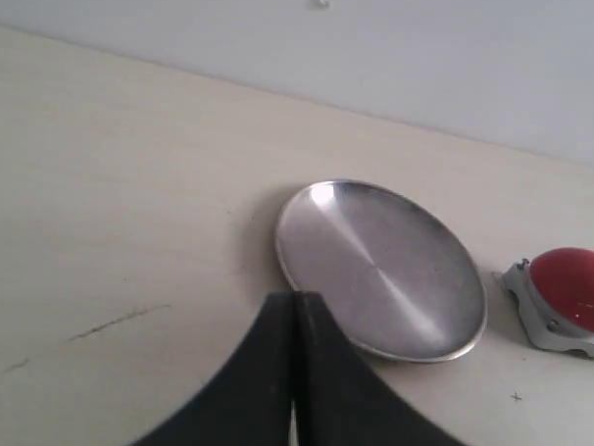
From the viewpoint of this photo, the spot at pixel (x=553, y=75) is 66 cm away.
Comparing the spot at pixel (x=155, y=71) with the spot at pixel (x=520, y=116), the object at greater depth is the spot at pixel (x=520, y=116).
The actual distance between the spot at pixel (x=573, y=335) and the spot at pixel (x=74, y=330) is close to 40 cm.
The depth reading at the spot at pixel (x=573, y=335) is 43 cm.
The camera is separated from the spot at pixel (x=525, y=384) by 41 cm.
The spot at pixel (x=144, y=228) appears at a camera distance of 40 cm.
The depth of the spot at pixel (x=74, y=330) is 32 cm.
